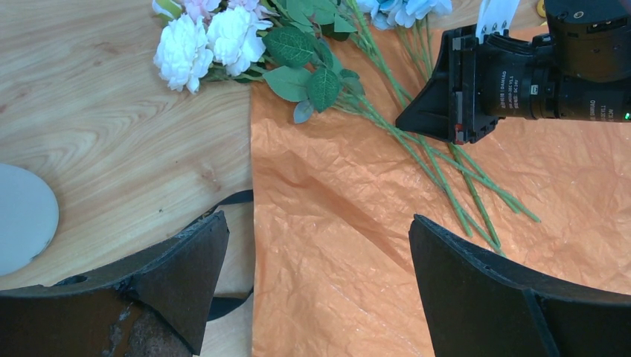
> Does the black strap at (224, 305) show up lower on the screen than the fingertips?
Yes.
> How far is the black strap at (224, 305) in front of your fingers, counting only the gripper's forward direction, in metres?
0.021 m ahead.
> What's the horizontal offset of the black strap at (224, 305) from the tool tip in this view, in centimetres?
9.2 cm left, more or less.
